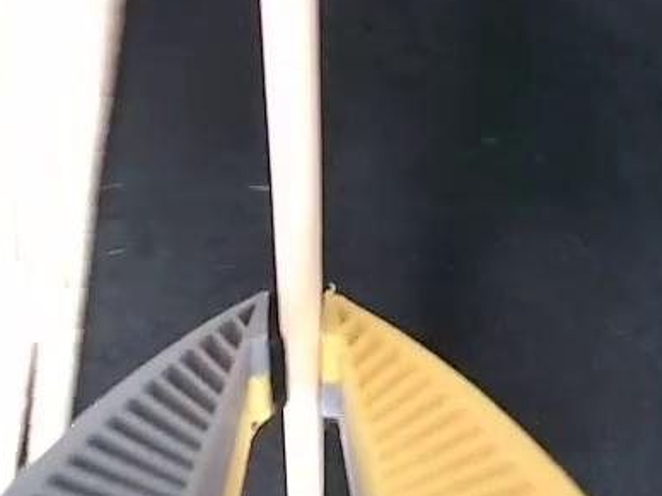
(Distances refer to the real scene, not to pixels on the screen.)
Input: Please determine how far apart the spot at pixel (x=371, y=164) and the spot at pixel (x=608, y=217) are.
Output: 4.9cm
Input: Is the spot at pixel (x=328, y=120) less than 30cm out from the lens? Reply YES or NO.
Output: YES
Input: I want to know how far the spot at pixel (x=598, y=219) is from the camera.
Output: 15.6cm
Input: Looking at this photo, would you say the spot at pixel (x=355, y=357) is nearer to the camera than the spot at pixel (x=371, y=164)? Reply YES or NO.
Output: YES
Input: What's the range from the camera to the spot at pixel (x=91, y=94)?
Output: 14.9cm
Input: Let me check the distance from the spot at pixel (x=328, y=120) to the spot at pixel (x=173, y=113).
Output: 3.0cm
